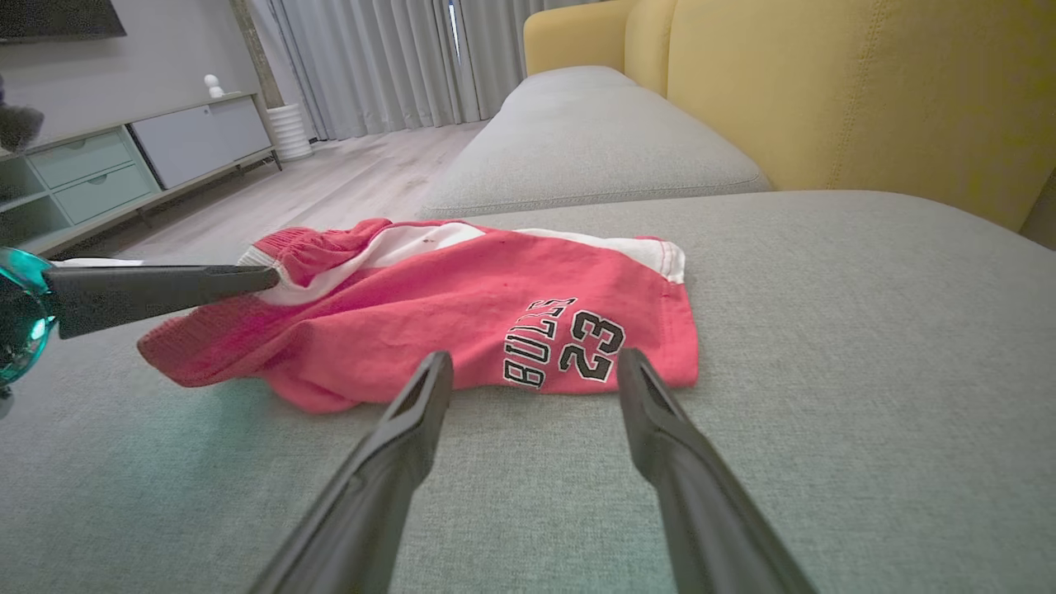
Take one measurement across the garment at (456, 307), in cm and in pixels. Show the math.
Physical span ≈ 28.5 cm
Edge pixels: (153, 330), (685, 291)
Apparent span = √((685 - 153)² + (330 - 291)²) = 533 px
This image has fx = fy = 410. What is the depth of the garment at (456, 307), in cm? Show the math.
Distance from the camera = focal length · physical span / apparent span = 410 · 28.5 / 533 = 21.9 cm
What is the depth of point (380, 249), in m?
0.258
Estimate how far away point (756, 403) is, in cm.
18.9
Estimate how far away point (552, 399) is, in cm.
20.3
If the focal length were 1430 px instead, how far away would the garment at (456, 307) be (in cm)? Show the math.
Distance from the camera = focal length · physical span / apparent span = 1430 · 28.5 / 533 = 76.5 cm
